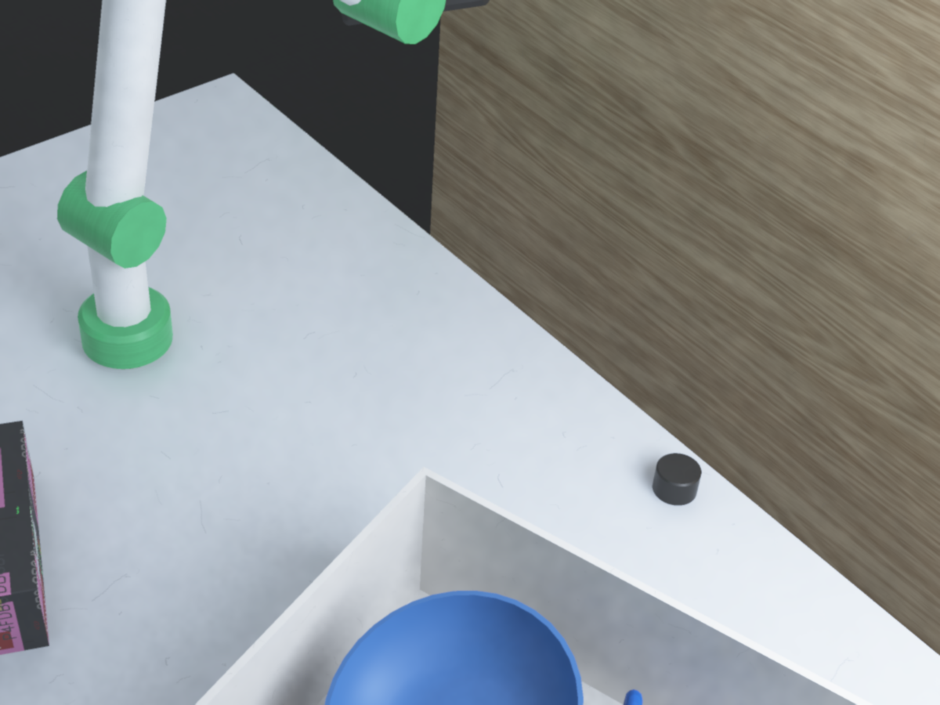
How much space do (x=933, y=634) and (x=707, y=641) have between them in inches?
25.02

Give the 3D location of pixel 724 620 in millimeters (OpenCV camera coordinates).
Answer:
(176, 186, 1056)

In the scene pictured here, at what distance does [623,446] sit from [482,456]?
0.362 feet

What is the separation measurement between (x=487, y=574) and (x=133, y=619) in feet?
0.797

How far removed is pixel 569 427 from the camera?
46.69 inches

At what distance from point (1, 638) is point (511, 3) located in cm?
87.8

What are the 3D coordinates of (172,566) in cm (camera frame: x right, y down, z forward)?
(-20.8, 15.0, 106.3)

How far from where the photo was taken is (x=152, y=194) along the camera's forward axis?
4.504 feet

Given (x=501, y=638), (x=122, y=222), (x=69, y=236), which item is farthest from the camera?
(x=69, y=236)

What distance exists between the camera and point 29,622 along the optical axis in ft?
3.236

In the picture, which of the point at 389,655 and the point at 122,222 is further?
the point at 122,222

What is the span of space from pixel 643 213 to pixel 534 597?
65.3 centimetres

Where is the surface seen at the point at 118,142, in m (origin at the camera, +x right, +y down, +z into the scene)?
(-0.251, -0.150, 1.090)

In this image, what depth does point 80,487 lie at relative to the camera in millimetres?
1112

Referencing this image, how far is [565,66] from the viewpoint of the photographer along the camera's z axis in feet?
5.096

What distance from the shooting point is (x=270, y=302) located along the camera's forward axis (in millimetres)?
1274

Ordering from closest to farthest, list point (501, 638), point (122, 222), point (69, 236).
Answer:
point (501, 638), point (122, 222), point (69, 236)

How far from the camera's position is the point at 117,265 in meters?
1.148

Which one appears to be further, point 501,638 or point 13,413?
point 13,413

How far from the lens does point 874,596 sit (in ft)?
4.946

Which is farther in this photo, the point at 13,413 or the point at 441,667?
the point at 13,413

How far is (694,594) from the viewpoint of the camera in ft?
3.515

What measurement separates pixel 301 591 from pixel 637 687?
0.793 ft
